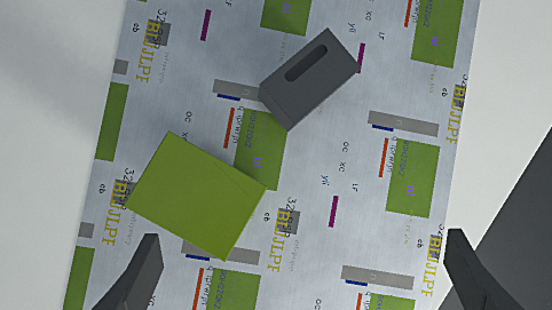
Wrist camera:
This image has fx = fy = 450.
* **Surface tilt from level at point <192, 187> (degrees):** 0
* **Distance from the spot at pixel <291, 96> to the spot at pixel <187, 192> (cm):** 16
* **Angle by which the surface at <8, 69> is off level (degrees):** 0
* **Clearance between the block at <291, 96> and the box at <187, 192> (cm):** 6
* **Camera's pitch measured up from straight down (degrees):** 4
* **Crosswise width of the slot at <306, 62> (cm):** 1
